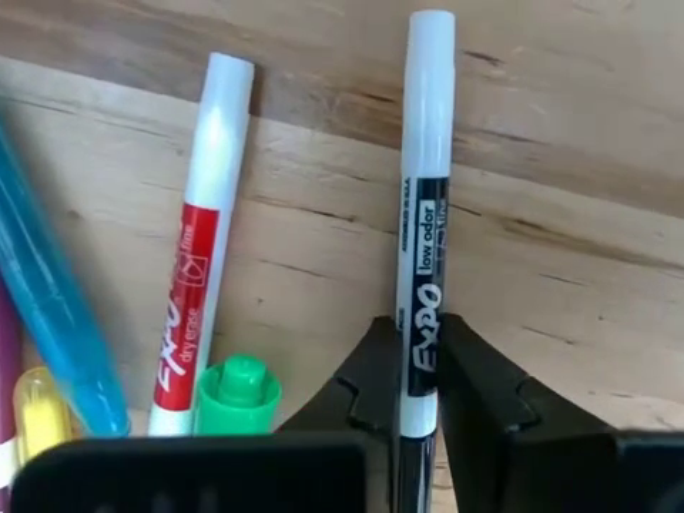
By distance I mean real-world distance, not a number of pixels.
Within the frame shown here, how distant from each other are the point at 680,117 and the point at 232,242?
8.4 cm

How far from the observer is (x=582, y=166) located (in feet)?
0.26

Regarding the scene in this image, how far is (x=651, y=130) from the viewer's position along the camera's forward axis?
3.05 inches

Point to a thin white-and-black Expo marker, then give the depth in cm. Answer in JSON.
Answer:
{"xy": [421, 214], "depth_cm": 8.3}

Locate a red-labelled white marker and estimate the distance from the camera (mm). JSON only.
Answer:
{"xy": [197, 285], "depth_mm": 87}

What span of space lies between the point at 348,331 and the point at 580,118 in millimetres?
59

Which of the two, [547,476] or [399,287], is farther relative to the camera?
[399,287]

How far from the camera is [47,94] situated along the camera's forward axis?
3.47 inches

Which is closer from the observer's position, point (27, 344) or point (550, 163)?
point (550, 163)

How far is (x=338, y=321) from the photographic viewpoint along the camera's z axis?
95 mm

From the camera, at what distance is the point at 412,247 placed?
0.281ft

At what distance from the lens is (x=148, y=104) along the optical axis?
8.7 cm

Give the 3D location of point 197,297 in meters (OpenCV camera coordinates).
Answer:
(-0.026, 0.007, 0.087)

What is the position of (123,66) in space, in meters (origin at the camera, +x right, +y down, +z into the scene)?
(-0.039, -0.034, 0.087)

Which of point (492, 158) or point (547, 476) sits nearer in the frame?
point (547, 476)

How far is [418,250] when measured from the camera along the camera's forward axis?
85mm

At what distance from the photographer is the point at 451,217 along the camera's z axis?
0.08 meters

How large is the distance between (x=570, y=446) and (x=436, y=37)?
6.7 centimetres

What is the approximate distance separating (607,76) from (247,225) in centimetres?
6.9
